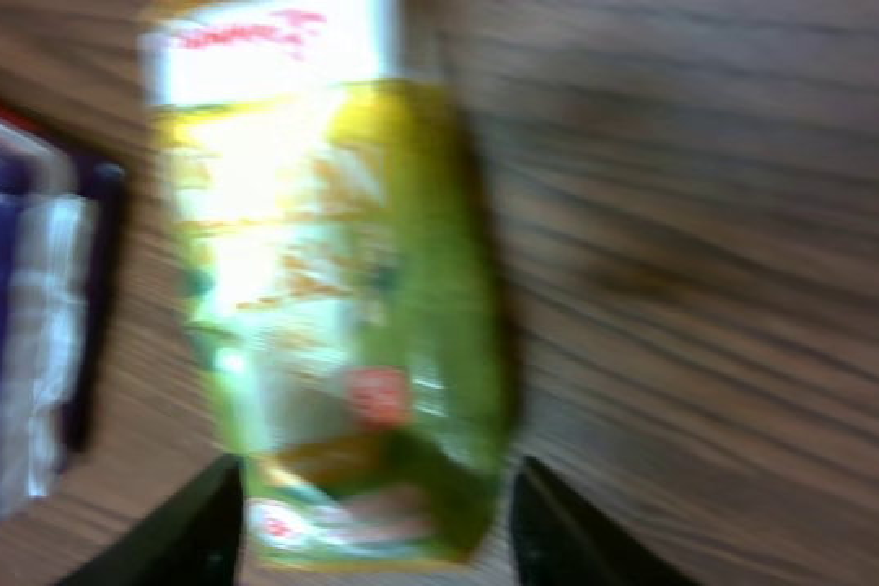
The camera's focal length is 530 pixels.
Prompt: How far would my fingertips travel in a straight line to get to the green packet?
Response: 3.2 cm

